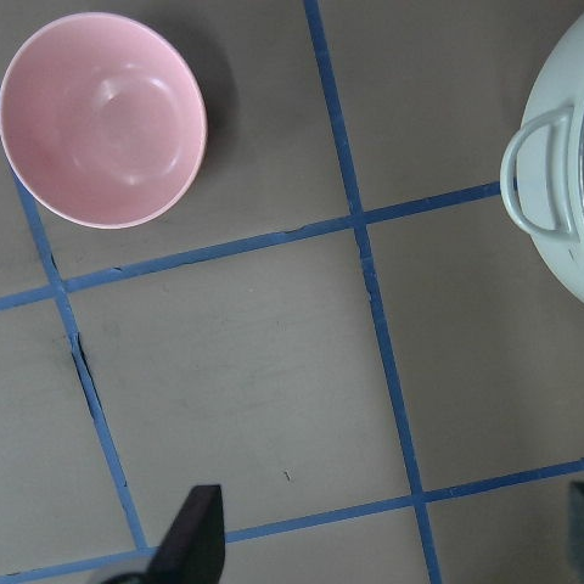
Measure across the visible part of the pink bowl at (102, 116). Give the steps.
Actual size ≈ 13.3 cm
Opposite edges: (30, 192), (173, 49)
Apparent size = sqrt((173 - 30)^2 + (192 - 49)^2) = 202 px
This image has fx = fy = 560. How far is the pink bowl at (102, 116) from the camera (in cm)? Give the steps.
Depth = focal length * actual size / apparent size = 560 * 13.3 / 202 = 36.9 cm
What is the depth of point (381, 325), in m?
0.442
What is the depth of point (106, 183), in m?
0.408
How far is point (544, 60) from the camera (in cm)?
40.5
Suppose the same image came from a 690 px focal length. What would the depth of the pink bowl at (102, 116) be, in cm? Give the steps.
Depth = focal length * actual size / apparent size = 690 * 13.3 / 202 = 45.4 cm
